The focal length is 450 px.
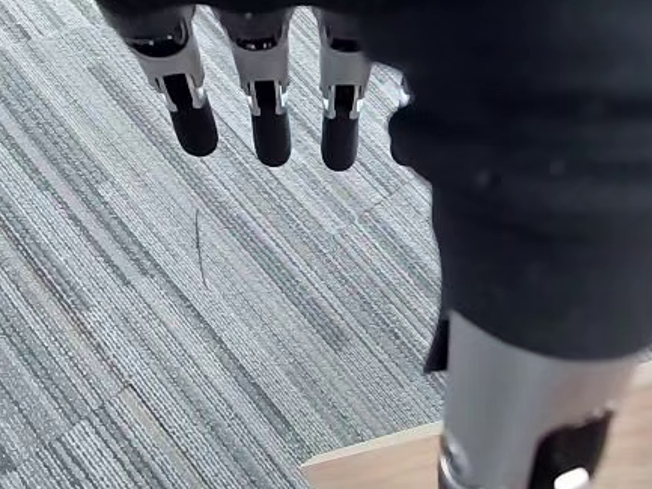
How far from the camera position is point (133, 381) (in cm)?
46.3

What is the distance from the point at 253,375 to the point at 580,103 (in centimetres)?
50.5

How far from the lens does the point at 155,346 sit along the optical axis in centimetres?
48.6

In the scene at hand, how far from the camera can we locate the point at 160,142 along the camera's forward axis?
61.0cm

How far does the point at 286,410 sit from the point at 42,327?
26.5 centimetres

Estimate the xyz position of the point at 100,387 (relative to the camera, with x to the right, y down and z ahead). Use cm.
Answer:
(-22.3, 14.1, 45.1)

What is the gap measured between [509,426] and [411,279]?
0.603 metres

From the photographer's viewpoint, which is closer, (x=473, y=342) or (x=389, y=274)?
(x=473, y=342)

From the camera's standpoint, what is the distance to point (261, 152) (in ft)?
0.713

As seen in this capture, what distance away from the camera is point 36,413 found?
42.2 centimetres

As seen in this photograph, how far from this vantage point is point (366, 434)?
0.527 m

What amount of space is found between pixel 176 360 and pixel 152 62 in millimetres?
406

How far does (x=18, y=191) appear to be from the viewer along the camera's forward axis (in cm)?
51.2

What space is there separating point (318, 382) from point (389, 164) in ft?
1.244

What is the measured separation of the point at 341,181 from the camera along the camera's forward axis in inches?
27.34

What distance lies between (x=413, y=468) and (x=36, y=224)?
1.519 ft

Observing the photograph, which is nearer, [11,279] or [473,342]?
[473,342]

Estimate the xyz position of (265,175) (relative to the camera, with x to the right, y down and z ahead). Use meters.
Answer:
(-0.085, -0.099, 0.648)

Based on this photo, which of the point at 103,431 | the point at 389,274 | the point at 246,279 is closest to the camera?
the point at 103,431

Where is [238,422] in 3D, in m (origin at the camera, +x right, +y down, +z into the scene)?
(-0.092, 0.187, 0.482)

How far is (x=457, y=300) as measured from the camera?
0.198 feet

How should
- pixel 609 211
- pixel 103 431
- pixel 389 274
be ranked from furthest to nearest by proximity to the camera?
1. pixel 389 274
2. pixel 103 431
3. pixel 609 211

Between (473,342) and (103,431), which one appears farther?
(103,431)
